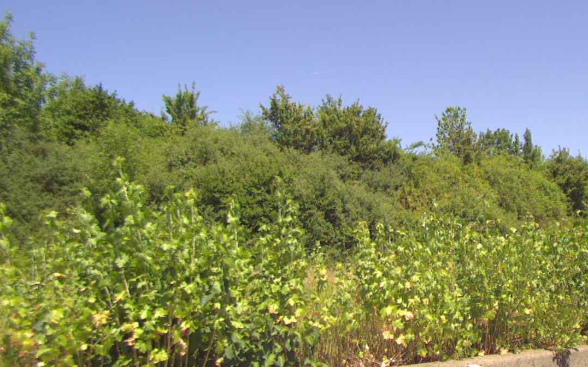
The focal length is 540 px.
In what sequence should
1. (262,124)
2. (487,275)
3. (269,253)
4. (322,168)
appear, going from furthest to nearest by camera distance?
(262,124) → (322,168) → (487,275) → (269,253)

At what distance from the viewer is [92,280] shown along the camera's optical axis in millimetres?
2371

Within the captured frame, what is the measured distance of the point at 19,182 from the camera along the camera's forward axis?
23843 mm

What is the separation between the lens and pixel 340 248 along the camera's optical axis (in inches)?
1057

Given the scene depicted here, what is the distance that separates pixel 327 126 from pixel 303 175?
20.3ft

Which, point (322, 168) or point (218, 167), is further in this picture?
point (322, 168)

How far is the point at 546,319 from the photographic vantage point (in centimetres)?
322

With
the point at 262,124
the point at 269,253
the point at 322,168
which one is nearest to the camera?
the point at 269,253

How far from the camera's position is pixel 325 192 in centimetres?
2691

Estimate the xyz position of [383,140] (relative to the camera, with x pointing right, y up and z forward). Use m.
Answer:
(5.61, 2.56, 33.65)

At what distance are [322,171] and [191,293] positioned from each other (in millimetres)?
24864

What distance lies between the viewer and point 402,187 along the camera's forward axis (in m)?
31.0

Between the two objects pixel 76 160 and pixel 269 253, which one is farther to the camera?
pixel 76 160

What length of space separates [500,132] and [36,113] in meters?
37.8

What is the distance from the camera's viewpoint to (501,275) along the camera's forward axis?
3.14m

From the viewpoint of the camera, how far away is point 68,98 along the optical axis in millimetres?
33828

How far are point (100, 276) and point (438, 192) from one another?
31.2m

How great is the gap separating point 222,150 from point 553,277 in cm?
2700

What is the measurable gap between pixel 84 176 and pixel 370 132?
1699 cm

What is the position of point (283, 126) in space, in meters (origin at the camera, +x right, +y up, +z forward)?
(-0.50, 3.03, 31.28)

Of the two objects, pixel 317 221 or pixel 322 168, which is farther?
pixel 322 168

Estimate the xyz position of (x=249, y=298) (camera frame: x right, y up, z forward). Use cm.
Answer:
(-22, -56, 274)

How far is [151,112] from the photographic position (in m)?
37.1
